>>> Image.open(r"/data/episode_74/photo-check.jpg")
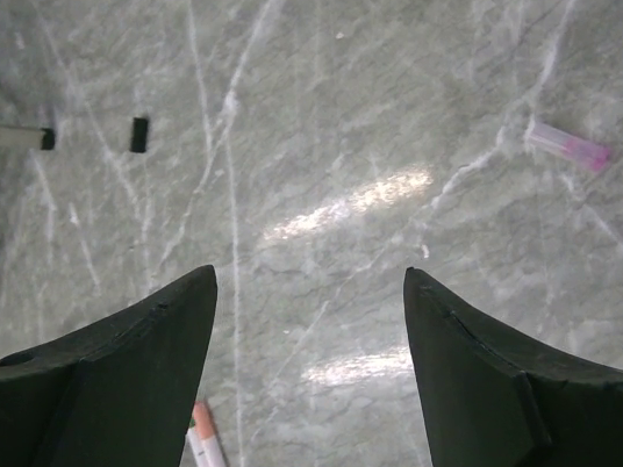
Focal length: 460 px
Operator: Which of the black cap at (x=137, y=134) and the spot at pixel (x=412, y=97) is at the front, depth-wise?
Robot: The spot at pixel (x=412, y=97)
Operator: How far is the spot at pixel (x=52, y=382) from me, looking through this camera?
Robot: 63 millimetres
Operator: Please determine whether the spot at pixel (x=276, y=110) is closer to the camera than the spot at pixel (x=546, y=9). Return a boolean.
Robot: False
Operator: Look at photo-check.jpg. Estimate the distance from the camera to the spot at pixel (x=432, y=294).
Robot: 115 millimetres
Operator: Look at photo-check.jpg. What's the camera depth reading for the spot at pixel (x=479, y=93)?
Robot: 261 millimetres
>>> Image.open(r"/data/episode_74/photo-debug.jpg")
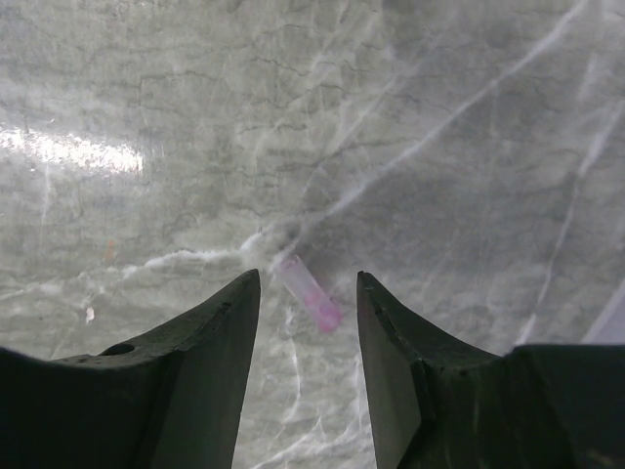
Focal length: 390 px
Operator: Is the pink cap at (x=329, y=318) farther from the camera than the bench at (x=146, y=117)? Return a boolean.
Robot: True
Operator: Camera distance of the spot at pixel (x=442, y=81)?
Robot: 142 millimetres
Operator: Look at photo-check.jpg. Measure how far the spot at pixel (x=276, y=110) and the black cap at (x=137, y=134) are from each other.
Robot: 144 millimetres
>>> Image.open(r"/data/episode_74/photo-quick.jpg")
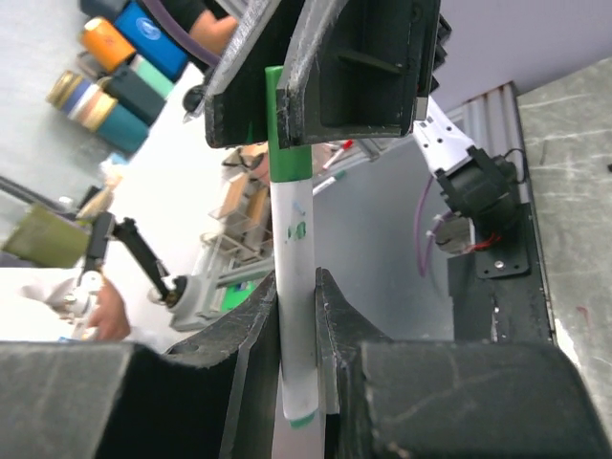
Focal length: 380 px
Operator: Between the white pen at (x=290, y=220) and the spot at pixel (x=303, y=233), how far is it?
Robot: 6 millimetres
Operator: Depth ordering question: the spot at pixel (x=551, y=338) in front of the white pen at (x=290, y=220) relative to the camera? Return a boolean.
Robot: False
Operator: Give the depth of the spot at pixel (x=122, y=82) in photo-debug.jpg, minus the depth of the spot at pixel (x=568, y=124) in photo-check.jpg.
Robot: -110 millimetres
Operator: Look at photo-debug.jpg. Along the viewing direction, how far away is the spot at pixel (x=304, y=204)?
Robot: 159 millimetres
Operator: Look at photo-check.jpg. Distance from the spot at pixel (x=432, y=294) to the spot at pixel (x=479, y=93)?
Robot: 188 millimetres
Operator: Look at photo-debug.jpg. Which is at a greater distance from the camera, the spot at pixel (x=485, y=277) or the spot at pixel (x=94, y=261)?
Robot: The spot at pixel (x=485, y=277)
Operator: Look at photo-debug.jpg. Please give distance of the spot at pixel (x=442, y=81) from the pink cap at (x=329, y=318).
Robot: 116 millimetres
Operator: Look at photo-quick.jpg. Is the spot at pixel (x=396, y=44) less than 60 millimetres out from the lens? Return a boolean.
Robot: False
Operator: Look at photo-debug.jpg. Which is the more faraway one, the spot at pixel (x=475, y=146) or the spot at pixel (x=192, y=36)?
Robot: The spot at pixel (x=475, y=146)
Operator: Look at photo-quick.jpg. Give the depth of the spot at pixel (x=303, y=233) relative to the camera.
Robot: 110 millimetres
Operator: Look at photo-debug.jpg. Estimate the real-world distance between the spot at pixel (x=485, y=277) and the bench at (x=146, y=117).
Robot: 165 millimetres
